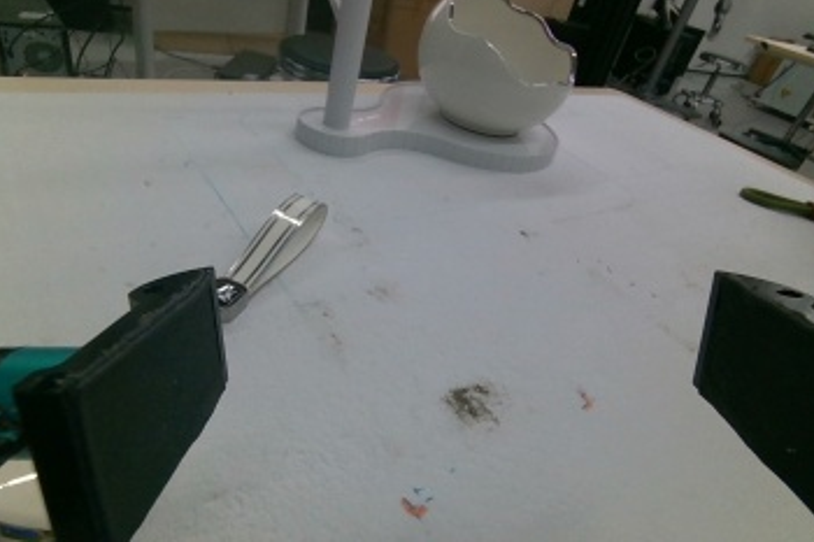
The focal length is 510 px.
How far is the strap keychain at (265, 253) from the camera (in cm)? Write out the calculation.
True size ≈ 1.8 cm
Endpoints: (252, 240), (280, 268)
Size in pixels = √((280 − 252)² + (268 − 240)²) = 40 px
Depth = focal length × true size / size in pixels = 510 × 1.8 / 40 = 22.9 cm
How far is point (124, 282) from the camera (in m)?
0.22
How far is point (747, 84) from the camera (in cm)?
404.7
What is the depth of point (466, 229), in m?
0.33
